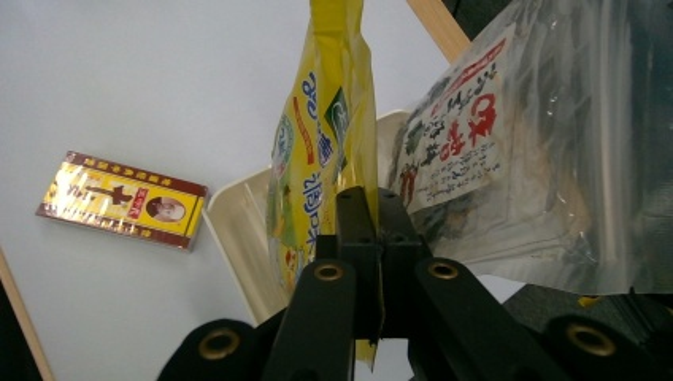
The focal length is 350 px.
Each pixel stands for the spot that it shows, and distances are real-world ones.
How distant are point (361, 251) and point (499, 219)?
0.12 m

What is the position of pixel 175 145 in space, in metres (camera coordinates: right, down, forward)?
(-0.160, -0.045, 0.342)

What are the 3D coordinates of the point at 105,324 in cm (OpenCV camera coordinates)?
(-19.2, 11.2, 28.5)

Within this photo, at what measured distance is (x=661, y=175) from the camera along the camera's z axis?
118 millimetres

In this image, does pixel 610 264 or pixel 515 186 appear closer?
pixel 610 264

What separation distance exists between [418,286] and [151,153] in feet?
1.10

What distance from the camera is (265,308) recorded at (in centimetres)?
31.0

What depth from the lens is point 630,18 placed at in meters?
0.13

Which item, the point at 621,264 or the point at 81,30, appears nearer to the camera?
the point at 621,264

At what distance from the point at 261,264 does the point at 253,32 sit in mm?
266

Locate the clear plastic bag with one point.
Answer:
(548,143)

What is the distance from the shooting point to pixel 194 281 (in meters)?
0.31

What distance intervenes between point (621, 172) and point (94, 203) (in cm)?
34.9

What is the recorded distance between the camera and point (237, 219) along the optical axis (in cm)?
32.2

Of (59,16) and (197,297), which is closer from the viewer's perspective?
(197,297)

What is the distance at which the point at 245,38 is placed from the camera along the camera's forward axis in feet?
1.30

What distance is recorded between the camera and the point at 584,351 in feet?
0.17

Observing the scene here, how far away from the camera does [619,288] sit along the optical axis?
0.381ft

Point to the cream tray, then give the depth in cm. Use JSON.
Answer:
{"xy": [238, 230], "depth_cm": 32.2}
